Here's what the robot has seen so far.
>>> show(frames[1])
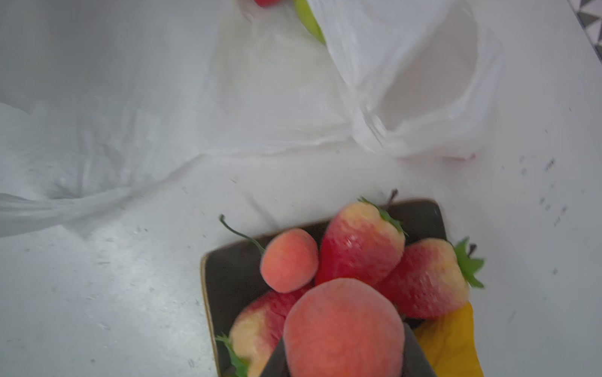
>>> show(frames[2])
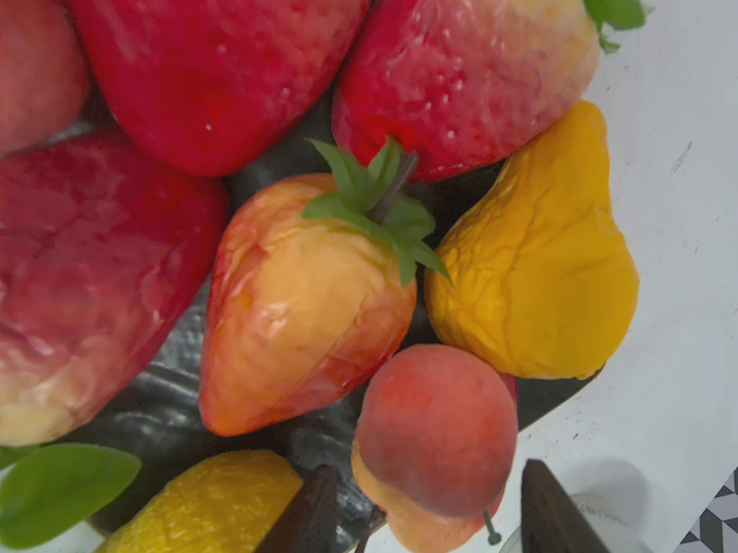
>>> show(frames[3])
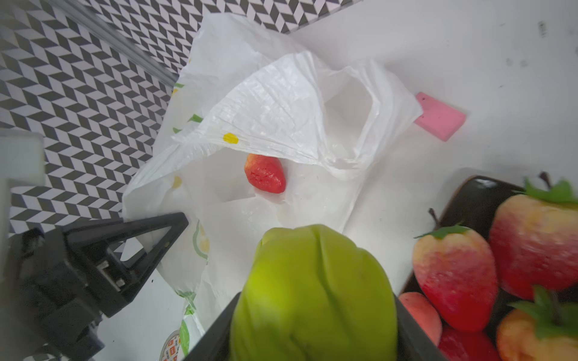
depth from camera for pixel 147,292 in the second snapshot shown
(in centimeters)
Around 9.3 cm.
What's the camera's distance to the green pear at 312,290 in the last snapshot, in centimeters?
Looks like 6.6 cm.
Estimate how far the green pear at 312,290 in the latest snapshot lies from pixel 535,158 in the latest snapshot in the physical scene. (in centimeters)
roughly 25.5 cm
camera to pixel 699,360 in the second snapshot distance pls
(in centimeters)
Approximately 22.7 cm.
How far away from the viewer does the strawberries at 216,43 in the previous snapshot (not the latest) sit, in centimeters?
7.3 cm from the camera.
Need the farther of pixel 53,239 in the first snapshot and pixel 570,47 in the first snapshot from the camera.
Pixel 570,47 in the first snapshot is the more distant one.
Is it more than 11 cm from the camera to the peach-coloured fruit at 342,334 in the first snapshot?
no
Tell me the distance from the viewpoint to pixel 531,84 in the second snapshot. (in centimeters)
The camera is 8.2 cm from pixel 531,84 in the second snapshot.
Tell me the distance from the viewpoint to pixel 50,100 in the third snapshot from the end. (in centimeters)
Looks like 20.2 cm.
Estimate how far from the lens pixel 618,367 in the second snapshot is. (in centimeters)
That's 20.9 cm.
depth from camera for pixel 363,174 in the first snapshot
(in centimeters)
It's roughly 24.0 cm from the lens.
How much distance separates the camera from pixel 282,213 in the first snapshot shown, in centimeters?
Roughly 22.3 cm from the viewpoint.
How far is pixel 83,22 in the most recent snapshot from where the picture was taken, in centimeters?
Close to 50.5 cm.
